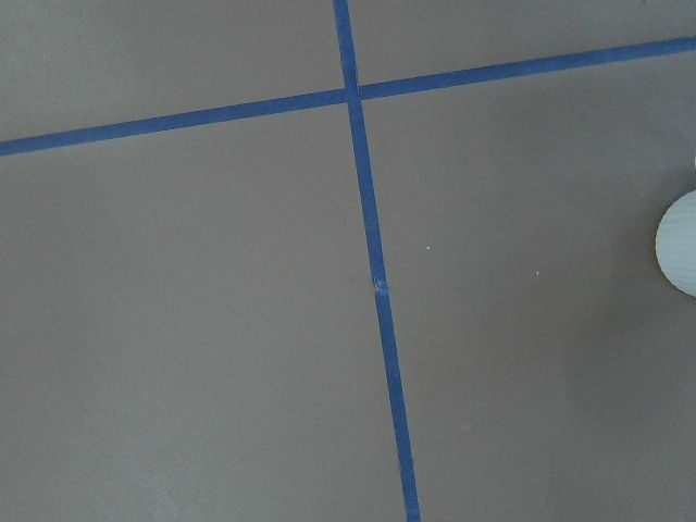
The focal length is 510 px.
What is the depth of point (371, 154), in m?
0.35
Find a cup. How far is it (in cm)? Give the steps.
Location: (679, 244)
Edges: (675, 201), (675, 286)
Size in the image = 286 − 201 = 85 px
True size ≈ 5.9 cm
Distance from the camera = focal length × true size ÷ size in the image = 510 × 5.9 ÷ 85 = 35.4 cm
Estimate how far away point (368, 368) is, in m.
0.36
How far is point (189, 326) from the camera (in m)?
0.36
